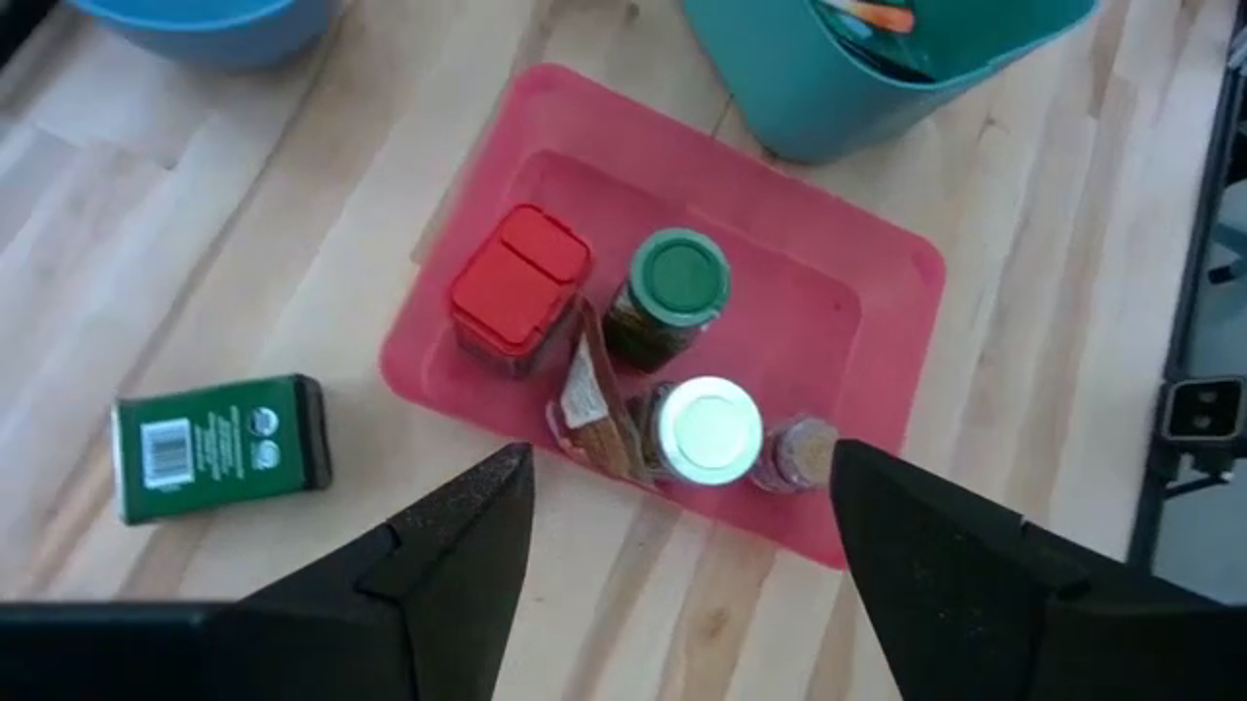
Operator: To get to the green tin at [217, 448] in this view, which way must the red-capped container at [519, 287] slide, left or right?
Robot: Left
Operator: The red-capped container at [519, 287] stays put; if you carried the white-lidded jar at [710, 429] there, would you move it right or left across the image?
Robot: Left
Operator: Which horizontal direction in the frame leads the green-lidded jar at [679, 277] to the green tin at [217, 448]?
Robot: Left
Operator: Relative to the green tin at [217, 448], is the red-capped container at [519, 287] up or down in the image?
Robot: Up
Operator: Suppose the fingers open to 0.13 meters. Is the green tin at [217, 448] narrow enough to slip between them? True or false?
Robot: True
Operator: vertically in the picture, does the red-capped container at [519, 287] go down or up to reach the white-lidded jar at [710, 429]?
Robot: Down
Operator: Which way in the image, up or down, should the robot move the white-lidded jar at [710, 429] to put it at the green-lidded jar at [679, 277]?
Robot: Up
